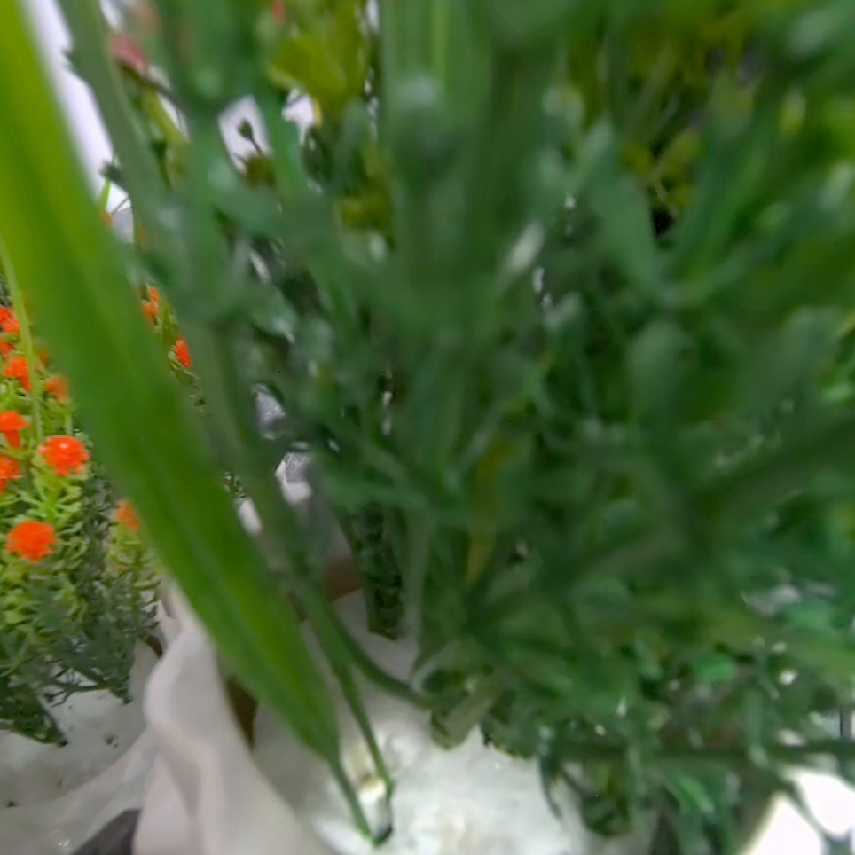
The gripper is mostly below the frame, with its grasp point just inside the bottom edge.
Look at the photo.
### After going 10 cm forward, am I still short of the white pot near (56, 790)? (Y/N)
N

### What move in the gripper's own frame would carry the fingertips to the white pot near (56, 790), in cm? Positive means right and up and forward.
-12.0, -7.0, 6.5

